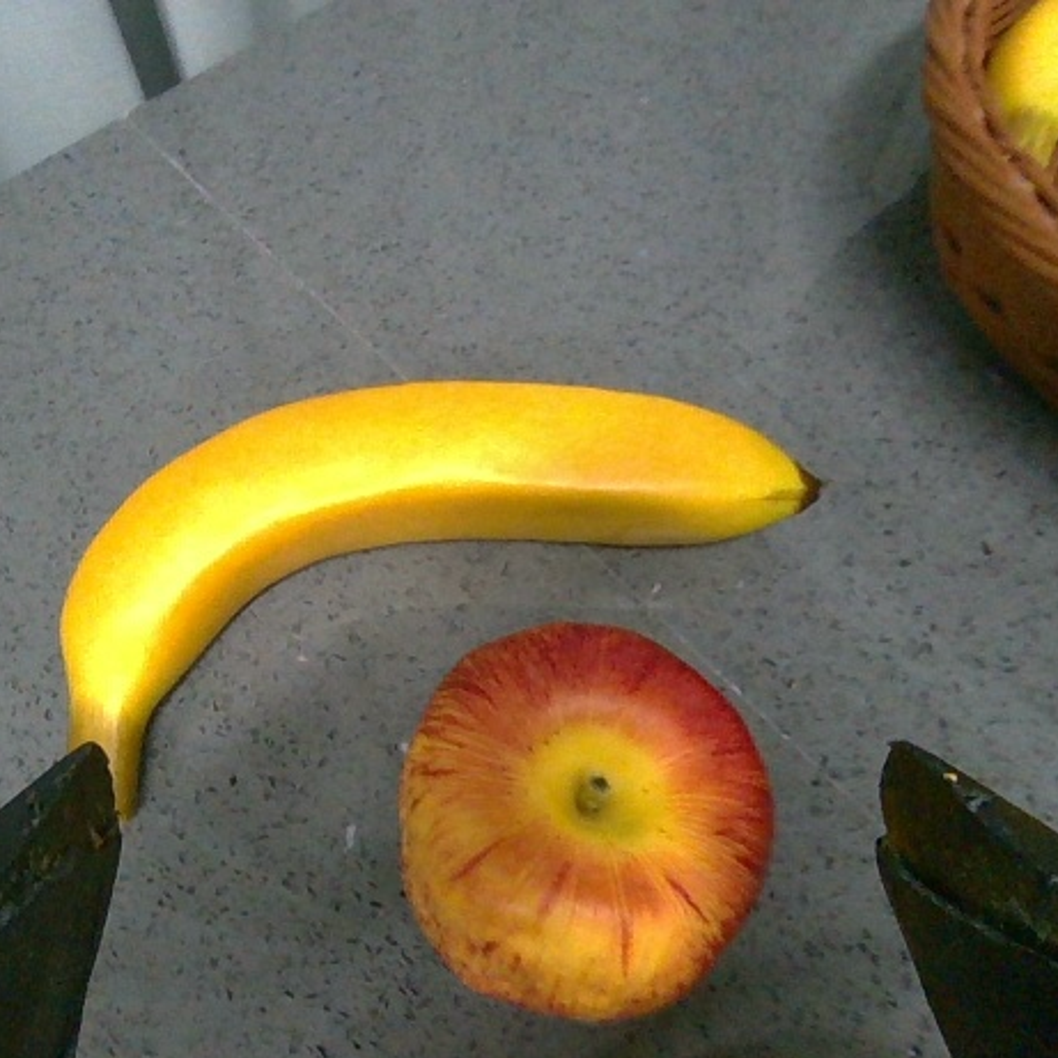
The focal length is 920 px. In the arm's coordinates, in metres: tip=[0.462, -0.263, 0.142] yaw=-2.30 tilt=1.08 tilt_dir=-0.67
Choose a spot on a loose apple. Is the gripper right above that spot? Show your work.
Loose apple: at (588, 820)
Going straight down, the gripper lands at: (481, 867)
Error right in the image ≈ 0.017 m
Error up in the image ≈ 0.009 m
Image right, in the arm's axes = (cos(yaw), sin(yaw)) = (cos(-2.30), sin(-2.30)) = (-0.666, -0.746)
Image up, in the arm's axes = (-sin(yaw), cos(yaw)) = (0.746, -0.666)
Move = error right * image right + error up * image up = 0.017 * (-0.666, -0.746) + 0.009 * (0.746, -0.666) = (-0.005, -0.019) m
Target = tip + move = (0.462, -0.263) + (-0.005, -0.019) = (0.457, -0.282) m
Length of the move = sqrt((-0.005)^2 + (-0.019)^2) = 0.01965 m
Lined up (within 0.02 m)? 0.01965 < 0.02, so yes
